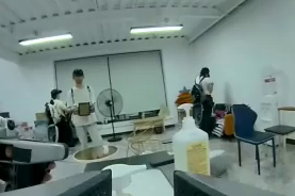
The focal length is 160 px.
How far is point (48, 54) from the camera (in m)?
4.672
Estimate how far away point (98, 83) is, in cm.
501.0
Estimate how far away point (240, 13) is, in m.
2.954
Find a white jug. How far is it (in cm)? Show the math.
Position in the image: (190, 149)
Opposite edges: (171, 145), (209, 145)
Size in pixels = 209 - 171 = 38 px
True size ~ 11.1 cm
Depth = focal length * true size / size in pixels = 160 * 11.1 / 38 = 46.7 cm
